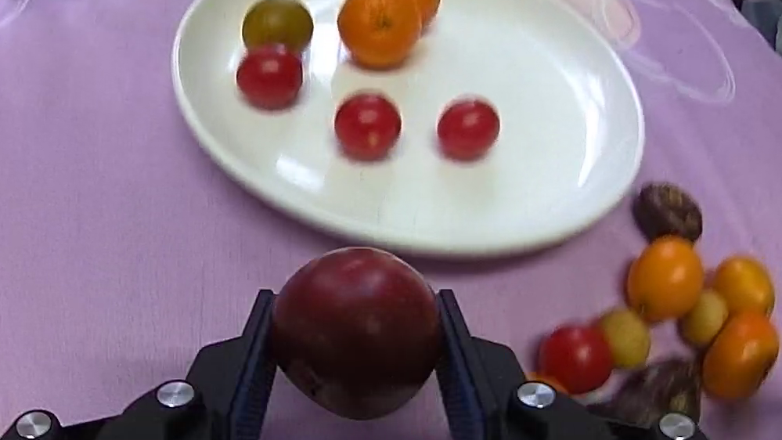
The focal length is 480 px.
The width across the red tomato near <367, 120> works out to 0.03m.
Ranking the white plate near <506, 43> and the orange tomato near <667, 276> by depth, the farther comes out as the white plate.
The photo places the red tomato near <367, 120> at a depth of 0.21m.
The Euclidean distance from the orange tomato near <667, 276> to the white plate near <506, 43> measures 0.19m.
